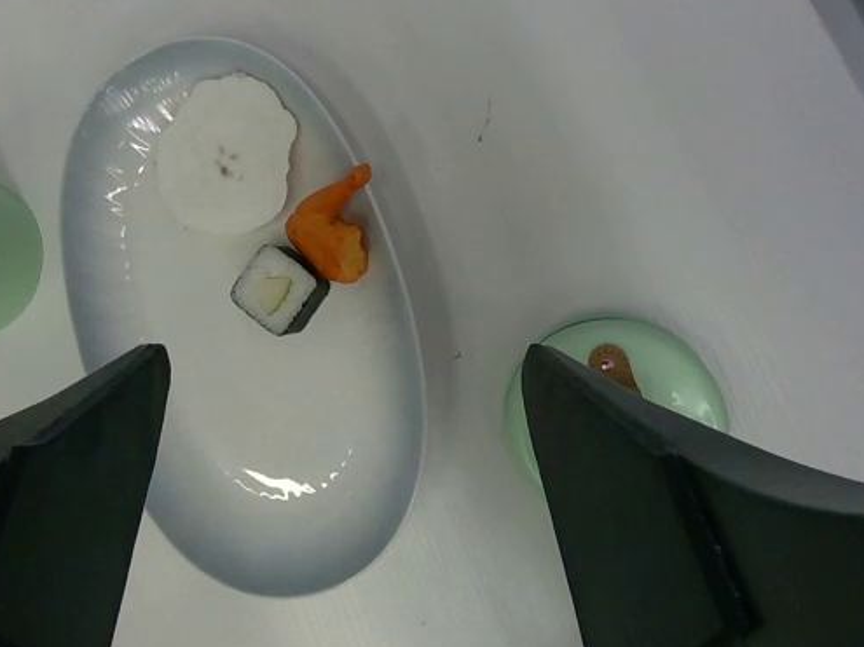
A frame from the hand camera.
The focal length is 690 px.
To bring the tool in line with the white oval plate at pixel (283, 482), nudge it left.
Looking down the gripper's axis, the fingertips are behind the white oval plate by 3.2 in.
